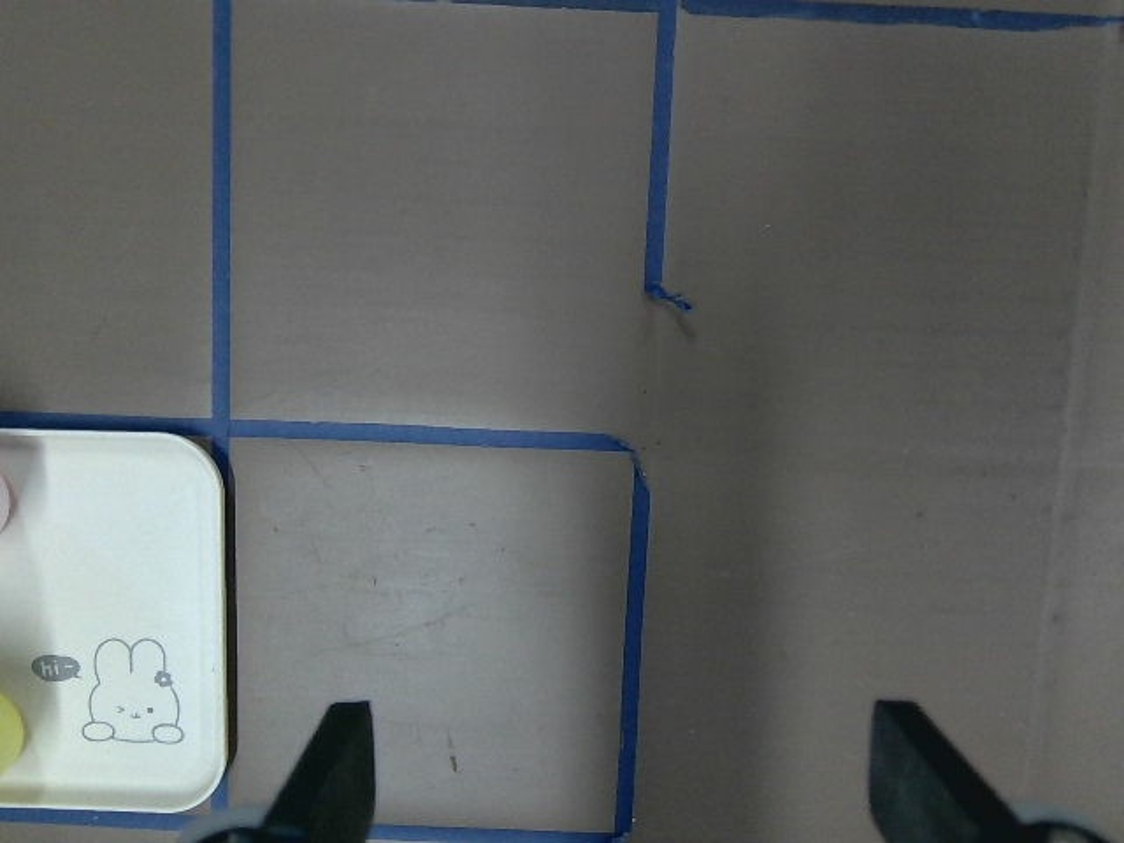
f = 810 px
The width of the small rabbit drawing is 4.8 cm.
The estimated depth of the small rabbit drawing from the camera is 47.7 cm.
